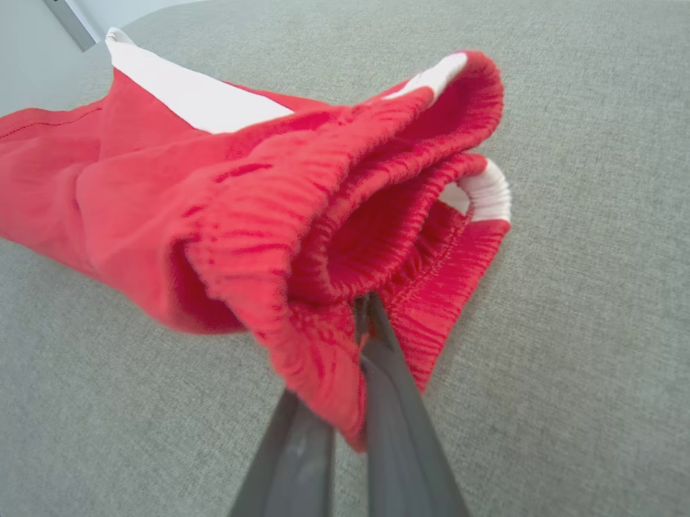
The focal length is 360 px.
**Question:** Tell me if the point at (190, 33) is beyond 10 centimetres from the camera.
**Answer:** yes

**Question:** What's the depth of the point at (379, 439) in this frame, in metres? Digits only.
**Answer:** 0.060

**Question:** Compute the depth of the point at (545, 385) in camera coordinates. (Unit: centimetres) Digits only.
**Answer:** 10.1

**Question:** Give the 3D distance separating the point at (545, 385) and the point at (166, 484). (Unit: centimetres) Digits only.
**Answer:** 12.9

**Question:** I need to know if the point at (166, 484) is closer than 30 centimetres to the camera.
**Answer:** yes

